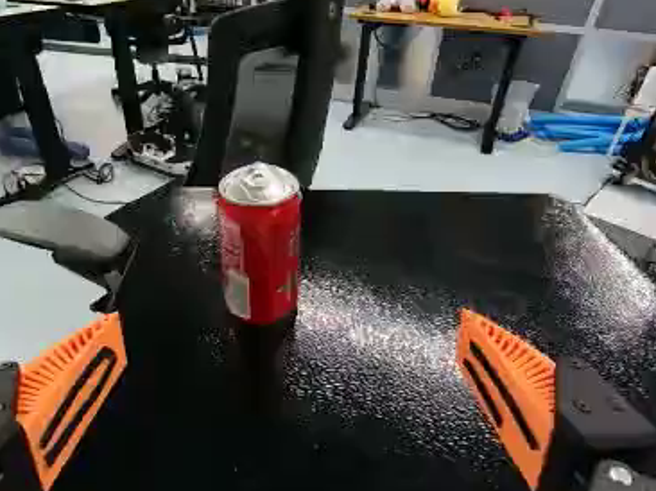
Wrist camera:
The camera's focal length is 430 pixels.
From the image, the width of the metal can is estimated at 5 centimetres.
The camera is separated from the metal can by 28 centimetres.
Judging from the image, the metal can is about 11 centimetres long.
